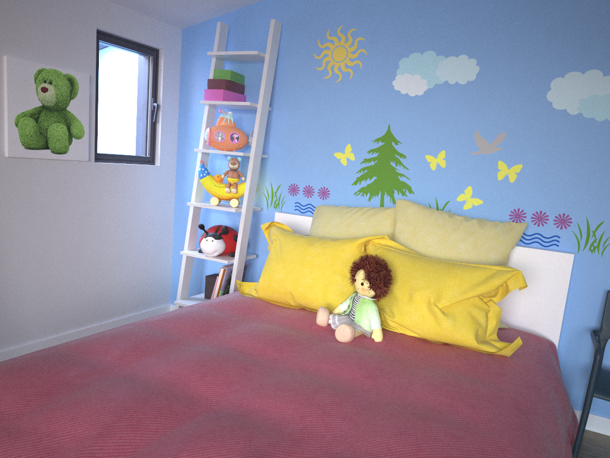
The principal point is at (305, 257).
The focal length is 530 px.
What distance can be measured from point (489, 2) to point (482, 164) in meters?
0.74

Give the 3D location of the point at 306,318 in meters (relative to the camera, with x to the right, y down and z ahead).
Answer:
(0.01, 0.25, 2.16)

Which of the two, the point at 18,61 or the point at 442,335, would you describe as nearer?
the point at 442,335

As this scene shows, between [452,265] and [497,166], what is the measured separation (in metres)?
0.72

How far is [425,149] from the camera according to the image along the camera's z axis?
8.72ft

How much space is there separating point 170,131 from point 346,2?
1324 millimetres

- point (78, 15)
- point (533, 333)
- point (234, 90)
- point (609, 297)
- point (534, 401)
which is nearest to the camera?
point (534, 401)

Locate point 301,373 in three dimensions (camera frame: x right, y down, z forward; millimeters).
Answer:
(-10, 356, 1635)

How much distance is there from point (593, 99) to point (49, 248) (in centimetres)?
267

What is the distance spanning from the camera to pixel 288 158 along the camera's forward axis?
3.03 meters

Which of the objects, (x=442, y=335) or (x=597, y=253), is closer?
(x=442, y=335)

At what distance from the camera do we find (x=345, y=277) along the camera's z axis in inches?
88.0

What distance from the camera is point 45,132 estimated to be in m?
2.56

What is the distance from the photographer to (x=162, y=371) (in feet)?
5.05

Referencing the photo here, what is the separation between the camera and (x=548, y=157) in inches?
94.5

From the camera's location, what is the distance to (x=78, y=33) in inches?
104

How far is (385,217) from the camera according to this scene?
254cm

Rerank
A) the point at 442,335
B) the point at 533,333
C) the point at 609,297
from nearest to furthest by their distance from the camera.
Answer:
the point at 442,335 < the point at 609,297 < the point at 533,333

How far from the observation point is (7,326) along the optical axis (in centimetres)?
256

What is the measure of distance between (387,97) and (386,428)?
189 centimetres

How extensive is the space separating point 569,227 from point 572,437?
0.91 m

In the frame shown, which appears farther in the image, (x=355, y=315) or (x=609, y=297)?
(x=609, y=297)

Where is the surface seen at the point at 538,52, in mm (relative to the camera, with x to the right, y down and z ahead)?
(1050, -924, 2370)
